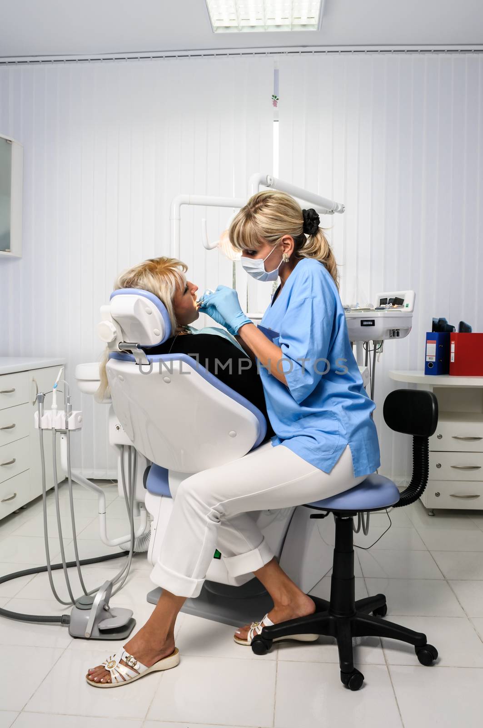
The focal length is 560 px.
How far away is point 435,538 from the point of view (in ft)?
8.04

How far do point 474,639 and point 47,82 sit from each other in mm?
3376

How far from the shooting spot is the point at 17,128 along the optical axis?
10.6 ft

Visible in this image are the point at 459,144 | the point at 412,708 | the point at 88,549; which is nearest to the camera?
the point at 412,708

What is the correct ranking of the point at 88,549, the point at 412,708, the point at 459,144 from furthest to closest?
the point at 459,144 > the point at 88,549 > the point at 412,708

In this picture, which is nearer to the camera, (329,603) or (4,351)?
(329,603)

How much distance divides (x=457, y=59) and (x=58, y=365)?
274 cm

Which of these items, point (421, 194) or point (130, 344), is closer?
point (130, 344)

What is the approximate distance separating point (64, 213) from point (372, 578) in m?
2.53

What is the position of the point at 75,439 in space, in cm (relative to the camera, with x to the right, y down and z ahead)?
(-98, 45, 329)

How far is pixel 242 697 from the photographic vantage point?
1350mm

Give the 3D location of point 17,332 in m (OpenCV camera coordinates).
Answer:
(-1.32, -0.18, 3.29)

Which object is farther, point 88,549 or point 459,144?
point 459,144

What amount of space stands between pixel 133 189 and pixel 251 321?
201 centimetres

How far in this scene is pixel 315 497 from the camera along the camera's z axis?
4.57 feet

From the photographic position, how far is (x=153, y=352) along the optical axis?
146 cm

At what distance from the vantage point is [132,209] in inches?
125

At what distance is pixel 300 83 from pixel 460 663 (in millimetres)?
2832

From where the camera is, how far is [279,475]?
1373 mm

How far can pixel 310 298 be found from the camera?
4.61ft

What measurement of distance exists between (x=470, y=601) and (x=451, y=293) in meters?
1.74

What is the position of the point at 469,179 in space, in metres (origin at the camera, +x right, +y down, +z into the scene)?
(1.24, -1.01, 3.06)

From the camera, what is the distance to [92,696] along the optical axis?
1.35 meters
